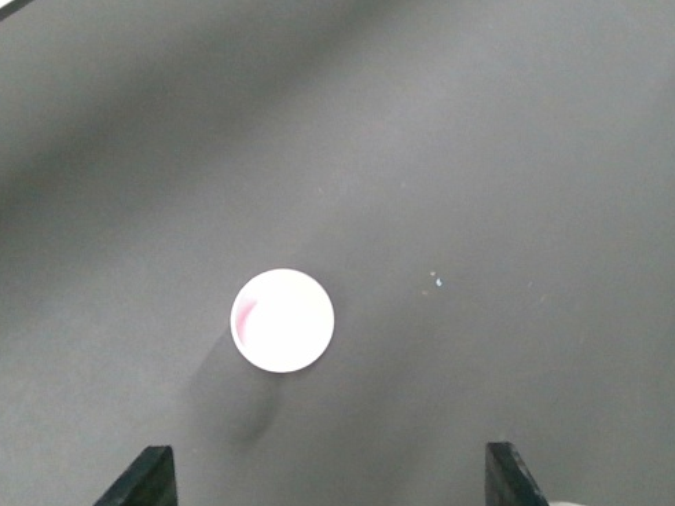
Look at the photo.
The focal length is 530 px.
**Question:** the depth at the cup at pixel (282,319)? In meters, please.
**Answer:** Seen from the camera, the cup at pixel (282,319) lies at a depth of 0.455m.

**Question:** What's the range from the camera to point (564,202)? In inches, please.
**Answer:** In this image, the depth of point (564,202) is roughly 23.8in.

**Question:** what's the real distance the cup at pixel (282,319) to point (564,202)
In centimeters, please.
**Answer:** Going straight from the cup at pixel (282,319) to point (564,202) covers 36.2cm.

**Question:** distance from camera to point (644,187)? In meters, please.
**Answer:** The distance from the camera to point (644,187) is 0.649m.

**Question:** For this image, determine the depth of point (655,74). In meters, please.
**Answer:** In camera coordinates, point (655,74) has a depth of 0.701m.

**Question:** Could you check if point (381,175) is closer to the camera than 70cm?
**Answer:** yes

